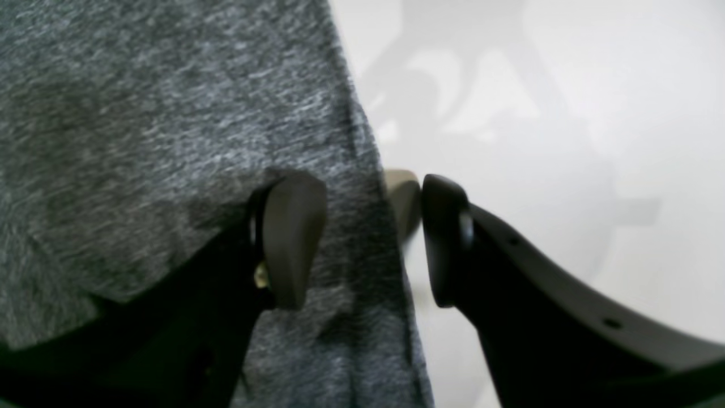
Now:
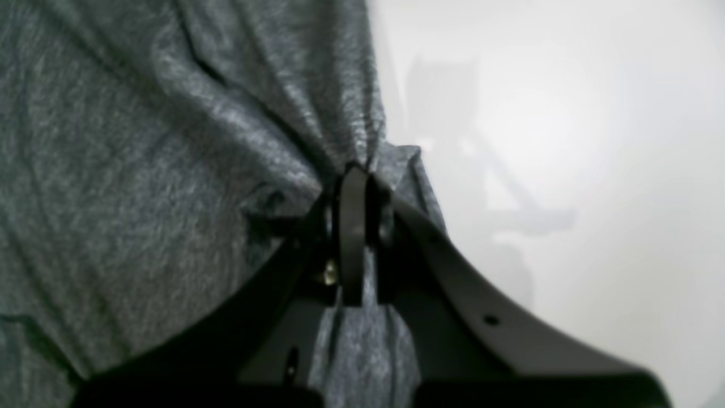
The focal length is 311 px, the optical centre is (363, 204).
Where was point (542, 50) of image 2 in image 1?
[571, 183]
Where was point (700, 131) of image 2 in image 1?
out of view
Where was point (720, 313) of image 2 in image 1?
out of view
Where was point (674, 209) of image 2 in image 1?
[718, 336]
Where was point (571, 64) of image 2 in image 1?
[612, 196]
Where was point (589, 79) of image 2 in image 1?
[635, 210]
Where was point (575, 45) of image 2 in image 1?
[620, 171]
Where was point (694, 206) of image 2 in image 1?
out of view
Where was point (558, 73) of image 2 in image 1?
[592, 208]
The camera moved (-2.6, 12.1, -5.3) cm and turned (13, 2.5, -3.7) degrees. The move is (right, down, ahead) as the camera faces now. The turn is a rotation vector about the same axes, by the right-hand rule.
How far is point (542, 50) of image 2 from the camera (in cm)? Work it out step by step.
Same point in image 1: (571, 183)
Lens distortion: small
Corrected for the turn = (571, 183) rotated by (-13, -2.5, 3.7) degrees = (553, 267)
Parallax in y = 267 − 50 = 217 px
Pixels from centre = 267 − 204 = 63 px
Depth = (focal length × move down − pixels from centre × move ahead) / parallax = (311 × 12.1 − 63 × (-5.3)) / 217 = (3763.1 − (-333.9)) / 217 = 4097 / 217 = 18.9 cm
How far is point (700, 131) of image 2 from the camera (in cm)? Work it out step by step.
Same point in image 1: out of view, so can't triangulate
Depth ≈ 20.3 cm
